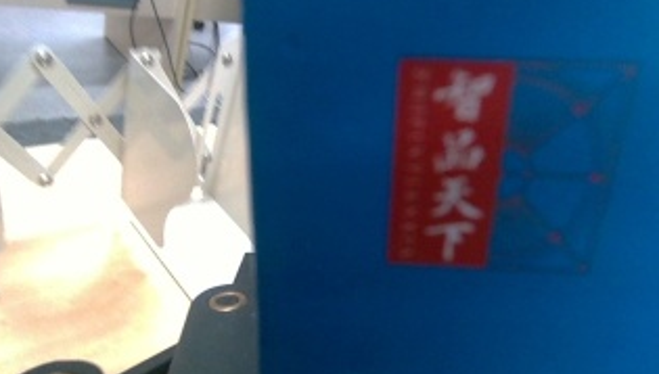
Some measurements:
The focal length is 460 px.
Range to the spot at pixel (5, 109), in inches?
11.6 inches
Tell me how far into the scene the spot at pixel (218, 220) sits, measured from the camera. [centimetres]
44.1 centimetres
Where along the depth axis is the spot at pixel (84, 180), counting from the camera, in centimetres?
42.5 centimetres
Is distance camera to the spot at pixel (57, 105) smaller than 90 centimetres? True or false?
False
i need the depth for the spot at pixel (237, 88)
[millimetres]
406 millimetres
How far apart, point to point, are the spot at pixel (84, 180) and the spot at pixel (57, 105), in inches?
52.3 inches
